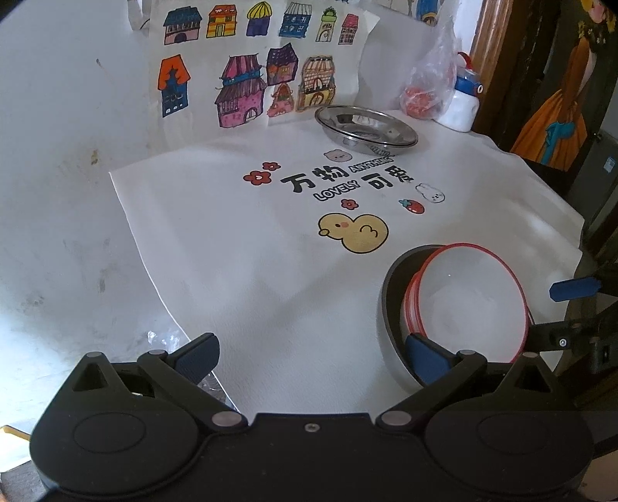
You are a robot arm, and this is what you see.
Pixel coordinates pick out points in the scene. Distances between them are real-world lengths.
Please give distance of the point at (202, 206) from the point at (434, 478). Round it. Answer: The Euclidean distance from the point at (202, 206) to the point at (434, 478) measures 28 cm.
Please give distance of the point at (165, 388) from the point at (191, 184). Round it. Answer: The Euclidean distance from the point at (165, 388) to the point at (191, 184) measures 27 cm.
Please give distance of the point at (298, 181) from the point at (274, 450). Round it. Answer: The Euclidean distance from the point at (298, 181) to the point at (274, 450) measures 30 cm.
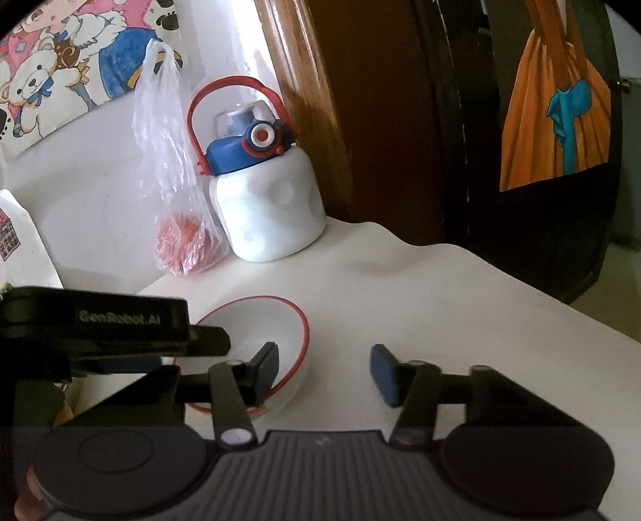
Please give distance of the point at (307, 54) from the point at (449, 247). Round it. Answer: The Euclidean distance from the point at (307, 54) to the point at (449, 247) measures 24 cm.
Please give distance of the point at (159, 187) from the point at (299, 452). Round it. Answer: The Euclidean distance from the point at (159, 187) to the point at (299, 452) measures 28 cm.
Please give distance of the point at (178, 429) from the point at (569, 281). Round it. Answer: The Euclidean distance from the point at (178, 429) to the point at (569, 281) measures 113 cm.
